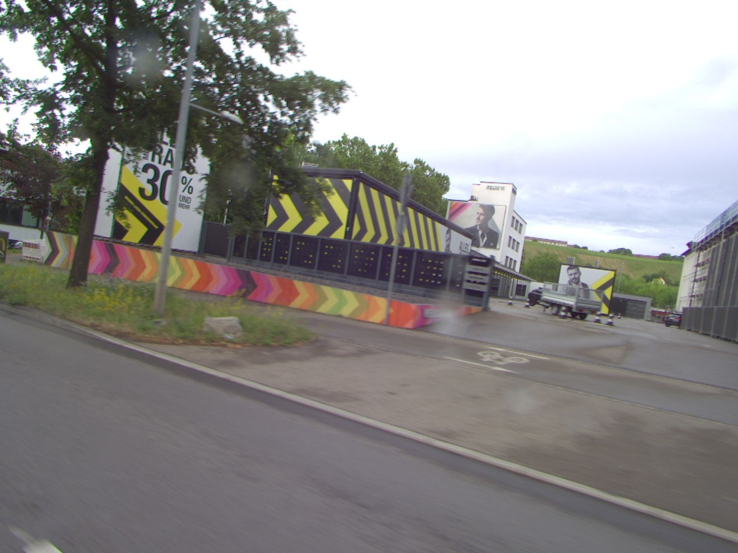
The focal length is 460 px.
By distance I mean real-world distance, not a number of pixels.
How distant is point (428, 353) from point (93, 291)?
8.68 metres

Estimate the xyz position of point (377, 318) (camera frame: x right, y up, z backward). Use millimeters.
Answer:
(262, -1186, -13261)

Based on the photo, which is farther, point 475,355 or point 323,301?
point 323,301

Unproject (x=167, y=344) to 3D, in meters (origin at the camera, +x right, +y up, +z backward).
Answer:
(-3.55, -1.16, -8.05)

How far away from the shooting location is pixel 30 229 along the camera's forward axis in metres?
49.1

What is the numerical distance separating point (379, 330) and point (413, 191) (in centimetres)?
383

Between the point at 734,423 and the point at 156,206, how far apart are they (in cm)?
2339

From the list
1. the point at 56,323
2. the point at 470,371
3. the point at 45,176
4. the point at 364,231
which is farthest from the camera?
the point at 45,176

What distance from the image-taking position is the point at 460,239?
43.9 meters

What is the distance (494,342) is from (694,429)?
6.00 m

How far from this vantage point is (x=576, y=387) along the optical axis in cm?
745

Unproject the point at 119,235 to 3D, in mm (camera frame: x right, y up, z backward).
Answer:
(-11580, 1834, -21434)

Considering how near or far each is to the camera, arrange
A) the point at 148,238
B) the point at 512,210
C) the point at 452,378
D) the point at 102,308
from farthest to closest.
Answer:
the point at 512,210 > the point at 148,238 > the point at 102,308 > the point at 452,378

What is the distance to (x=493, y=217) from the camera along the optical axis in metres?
74.1

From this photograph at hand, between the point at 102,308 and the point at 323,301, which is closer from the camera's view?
the point at 102,308

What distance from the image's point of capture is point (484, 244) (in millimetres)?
74682

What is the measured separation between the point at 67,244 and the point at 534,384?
23.2 m

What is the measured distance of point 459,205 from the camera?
7706cm

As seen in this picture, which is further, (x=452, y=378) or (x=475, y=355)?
(x=475, y=355)

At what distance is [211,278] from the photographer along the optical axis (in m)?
17.0

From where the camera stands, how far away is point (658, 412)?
6.44 meters

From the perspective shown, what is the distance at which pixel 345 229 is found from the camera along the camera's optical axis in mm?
25983

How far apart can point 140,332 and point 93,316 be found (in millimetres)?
1438
